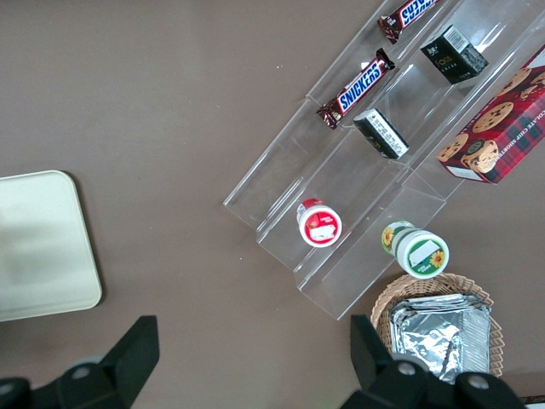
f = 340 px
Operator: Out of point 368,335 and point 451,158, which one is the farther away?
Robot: It's point 451,158.
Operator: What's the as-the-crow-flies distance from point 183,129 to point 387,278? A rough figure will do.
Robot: That's roughly 47 centimetres.
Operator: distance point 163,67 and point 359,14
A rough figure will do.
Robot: The distance is about 34 centimetres.
